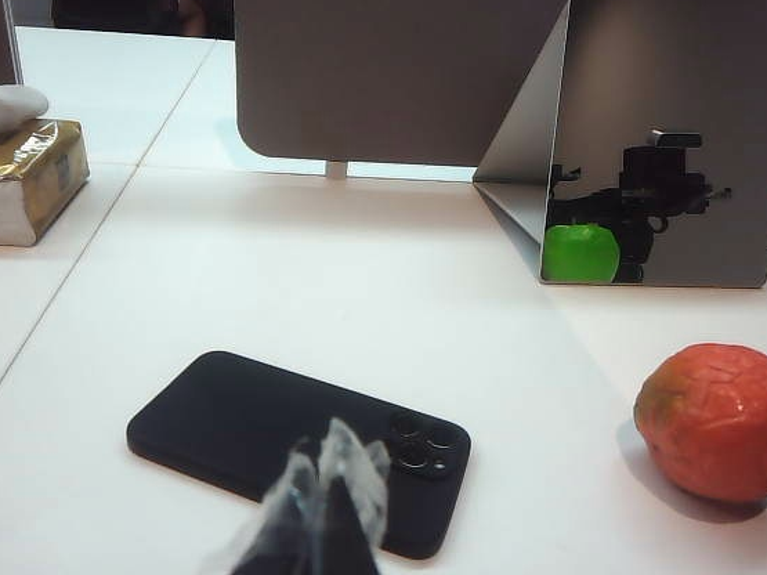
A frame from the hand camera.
**Would the test x < width / 2 evaluate to true for the ball?**
No.

**Splitting the photo into two halves along a vertical line through the gripper, is the ball missing from the left or right part?**
Left.

